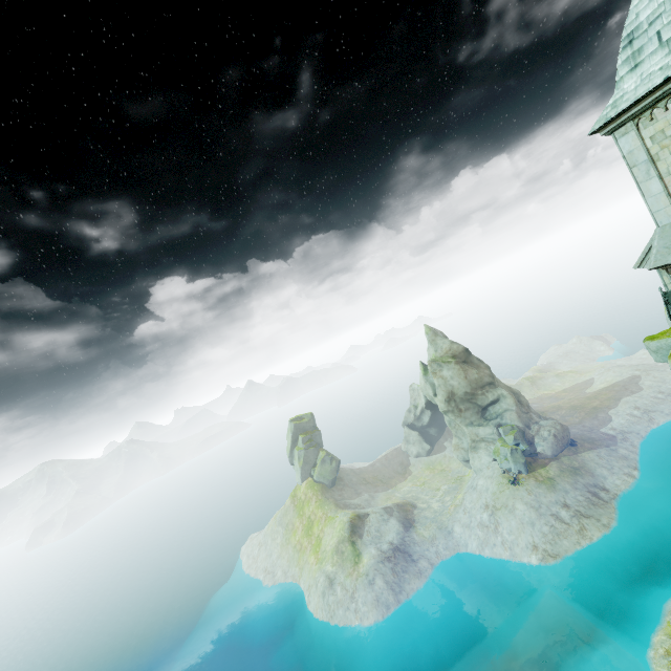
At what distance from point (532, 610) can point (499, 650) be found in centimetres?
629

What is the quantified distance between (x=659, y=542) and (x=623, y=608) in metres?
11.3

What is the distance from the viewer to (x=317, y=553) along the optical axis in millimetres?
64000

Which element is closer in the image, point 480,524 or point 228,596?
point 480,524

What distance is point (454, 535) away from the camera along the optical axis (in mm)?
55844

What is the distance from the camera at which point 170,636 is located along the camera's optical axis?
249 ft

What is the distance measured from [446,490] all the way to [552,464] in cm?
2076

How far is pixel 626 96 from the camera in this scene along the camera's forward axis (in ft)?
43.1

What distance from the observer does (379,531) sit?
60188mm

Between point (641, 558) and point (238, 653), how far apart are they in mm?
66453

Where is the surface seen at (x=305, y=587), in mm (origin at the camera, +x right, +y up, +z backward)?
(-5488, -46315, -61625)

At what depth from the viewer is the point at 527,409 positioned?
6506 cm

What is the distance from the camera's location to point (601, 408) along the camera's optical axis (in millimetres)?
68875

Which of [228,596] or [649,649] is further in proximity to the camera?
[228,596]

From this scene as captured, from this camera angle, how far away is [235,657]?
60781 mm

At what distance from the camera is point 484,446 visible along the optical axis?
6159cm

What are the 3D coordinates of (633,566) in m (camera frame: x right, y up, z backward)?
(37.67, -29.20, -42.38)

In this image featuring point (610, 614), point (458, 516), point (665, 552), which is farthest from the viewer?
point (458, 516)

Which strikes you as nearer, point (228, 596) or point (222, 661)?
point (222, 661)

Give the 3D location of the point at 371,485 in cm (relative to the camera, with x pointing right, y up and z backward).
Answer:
(850, -3534, -7881)

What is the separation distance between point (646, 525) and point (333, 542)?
4646 centimetres

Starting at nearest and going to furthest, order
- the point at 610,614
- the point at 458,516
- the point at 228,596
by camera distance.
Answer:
the point at 610,614 < the point at 458,516 < the point at 228,596

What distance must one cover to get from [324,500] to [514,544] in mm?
37607
